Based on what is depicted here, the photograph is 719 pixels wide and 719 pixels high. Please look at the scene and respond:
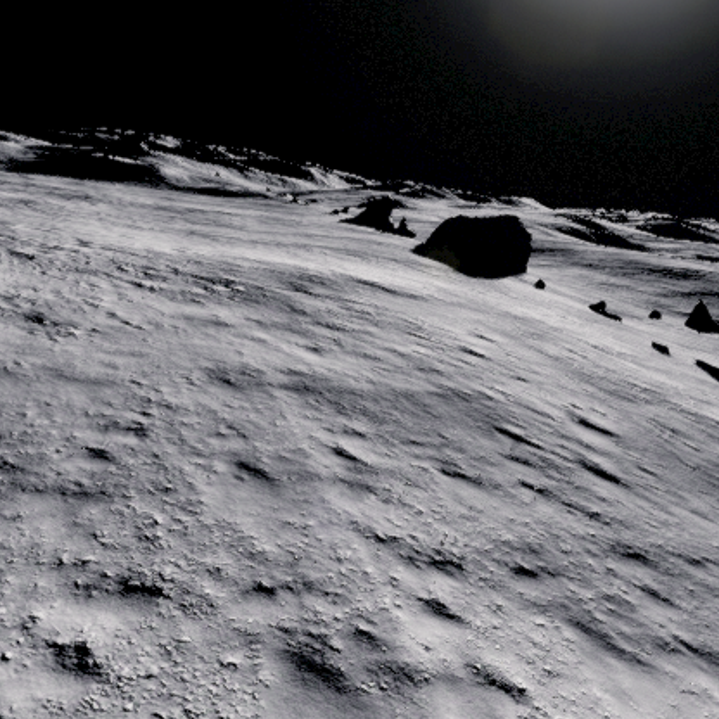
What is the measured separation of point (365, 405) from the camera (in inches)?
520

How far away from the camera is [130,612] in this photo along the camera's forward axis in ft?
20.2

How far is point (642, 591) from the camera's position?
8.69m

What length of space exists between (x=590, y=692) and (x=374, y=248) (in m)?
51.8

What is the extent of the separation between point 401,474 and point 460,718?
16.7 ft

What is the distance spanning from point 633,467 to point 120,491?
11.8 m

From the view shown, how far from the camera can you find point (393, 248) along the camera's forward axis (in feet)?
197

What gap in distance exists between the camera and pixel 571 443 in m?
13.9

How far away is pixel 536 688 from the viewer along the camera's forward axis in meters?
6.19

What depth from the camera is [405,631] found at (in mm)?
6512

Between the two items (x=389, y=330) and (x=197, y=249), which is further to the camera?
(x=197, y=249)

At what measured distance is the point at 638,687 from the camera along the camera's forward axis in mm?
6671

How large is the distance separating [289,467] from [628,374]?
1834 cm

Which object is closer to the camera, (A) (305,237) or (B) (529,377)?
(B) (529,377)

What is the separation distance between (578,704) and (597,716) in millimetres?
224

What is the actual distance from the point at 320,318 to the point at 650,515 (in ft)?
42.3

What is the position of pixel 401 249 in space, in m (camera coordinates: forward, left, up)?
(60.05, -4.75, 11.82)

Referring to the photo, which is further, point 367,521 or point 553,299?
point 553,299

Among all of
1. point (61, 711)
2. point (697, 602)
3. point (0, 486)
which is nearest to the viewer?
point (61, 711)

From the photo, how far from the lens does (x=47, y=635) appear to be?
5.70 metres

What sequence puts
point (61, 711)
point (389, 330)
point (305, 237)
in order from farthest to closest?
point (305, 237), point (389, 330), point (61, 711)

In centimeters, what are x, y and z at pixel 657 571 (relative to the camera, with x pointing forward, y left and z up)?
(939, -530, -376)

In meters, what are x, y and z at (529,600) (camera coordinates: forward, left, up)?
(7.77, -2.48, -3.50)
